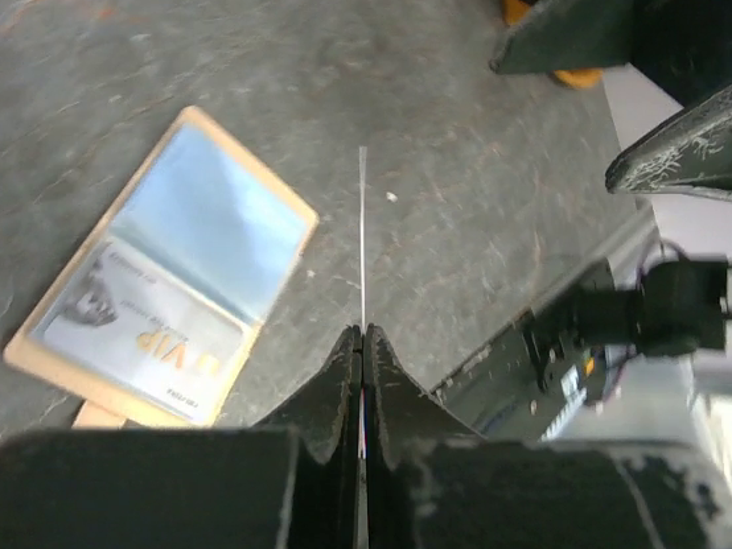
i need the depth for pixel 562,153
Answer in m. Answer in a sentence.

Along the camera's viewing axis, pixel 562,153 is 0.580m out.

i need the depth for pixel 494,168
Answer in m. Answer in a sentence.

Along the camera's viewing axis, pixel 494,168 is 0.488m out.

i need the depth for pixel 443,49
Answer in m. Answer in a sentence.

Along the camera's viewing axis, pixel 443,49 is 0.452m out.

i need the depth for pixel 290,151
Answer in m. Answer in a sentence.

Along the camera's viewing axis, pixel 290,151 is 0.335m out.

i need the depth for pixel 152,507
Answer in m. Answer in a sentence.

Along the camera's viewing axis, pixel 152,507 is 0.032m out.

